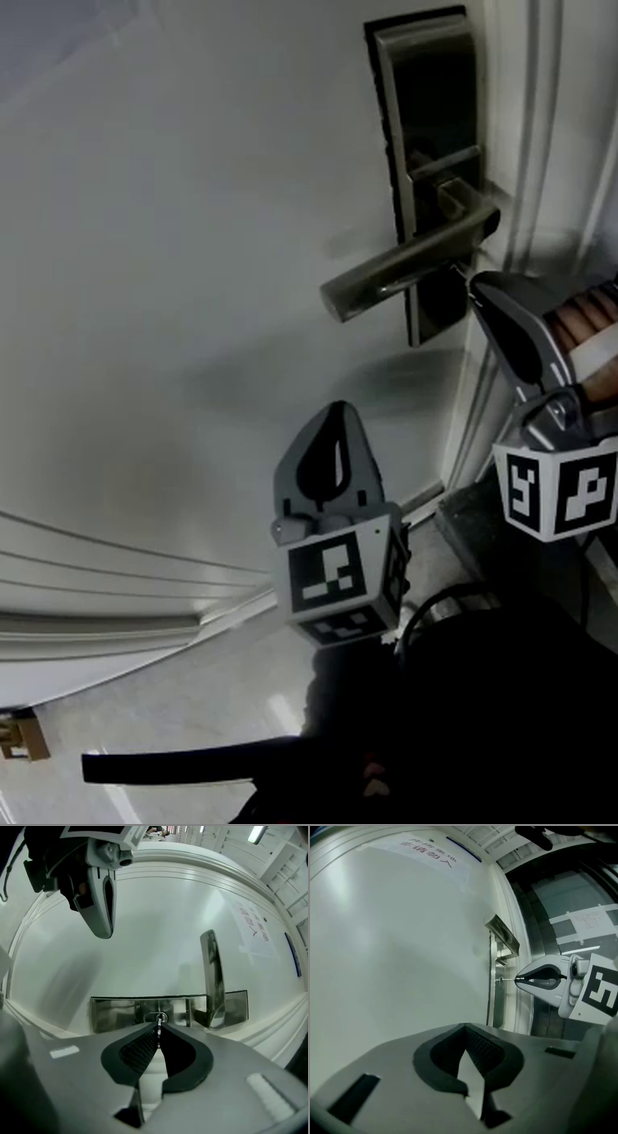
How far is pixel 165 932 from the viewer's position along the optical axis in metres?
0.181

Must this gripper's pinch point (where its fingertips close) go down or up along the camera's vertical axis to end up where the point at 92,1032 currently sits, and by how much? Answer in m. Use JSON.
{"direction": "down", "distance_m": 0.048}

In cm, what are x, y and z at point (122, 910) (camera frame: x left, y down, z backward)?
(8.7, -18.1, -20.1)

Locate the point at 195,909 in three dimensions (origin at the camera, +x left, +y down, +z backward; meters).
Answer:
(-0.110, -0.194, -0.193)

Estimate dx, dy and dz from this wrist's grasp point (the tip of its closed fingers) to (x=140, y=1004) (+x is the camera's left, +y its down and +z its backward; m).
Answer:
(0.027, -0.011, -0.037)

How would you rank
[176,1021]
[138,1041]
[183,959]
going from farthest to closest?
[183,959] → [176,1021] → [138,1041]

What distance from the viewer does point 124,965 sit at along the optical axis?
0.171 meters

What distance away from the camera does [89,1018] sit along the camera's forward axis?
5.93 inches

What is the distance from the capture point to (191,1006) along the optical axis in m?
0.138

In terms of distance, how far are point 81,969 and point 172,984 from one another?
0.639 ft

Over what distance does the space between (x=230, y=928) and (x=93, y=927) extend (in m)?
0.313

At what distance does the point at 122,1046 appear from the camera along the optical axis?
5.4cm

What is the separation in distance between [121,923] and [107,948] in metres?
0.070

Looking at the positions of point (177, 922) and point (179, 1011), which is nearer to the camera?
point (179, 1011)

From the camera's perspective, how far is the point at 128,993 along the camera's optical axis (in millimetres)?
158

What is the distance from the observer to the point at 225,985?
0.497 feet

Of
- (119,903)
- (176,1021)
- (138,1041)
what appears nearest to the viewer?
(138,1041)

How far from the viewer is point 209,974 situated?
3.94 inches

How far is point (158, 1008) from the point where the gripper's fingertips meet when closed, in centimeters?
3.4

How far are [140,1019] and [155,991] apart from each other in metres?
0.054

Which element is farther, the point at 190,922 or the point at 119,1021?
the point at 190,922

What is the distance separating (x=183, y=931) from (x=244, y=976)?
0.177 metres

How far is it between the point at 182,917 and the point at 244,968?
0.197 meters

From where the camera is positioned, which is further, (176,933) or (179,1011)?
(176,933)

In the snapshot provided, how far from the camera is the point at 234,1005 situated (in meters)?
0.139

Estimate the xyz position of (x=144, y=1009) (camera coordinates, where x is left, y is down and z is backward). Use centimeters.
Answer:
(1.6, 4.8, -14.2)

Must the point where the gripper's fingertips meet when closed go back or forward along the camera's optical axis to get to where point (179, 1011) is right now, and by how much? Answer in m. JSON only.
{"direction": "forward", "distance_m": 0.030}
